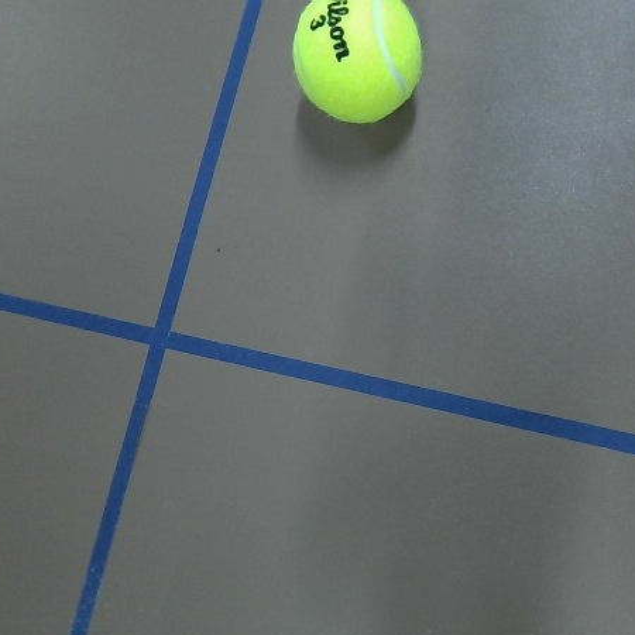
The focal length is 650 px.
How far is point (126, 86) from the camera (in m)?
0.404
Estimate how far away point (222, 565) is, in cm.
35.6
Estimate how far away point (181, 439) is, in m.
0.369
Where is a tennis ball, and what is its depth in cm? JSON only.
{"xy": [357, 48], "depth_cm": 31.9}
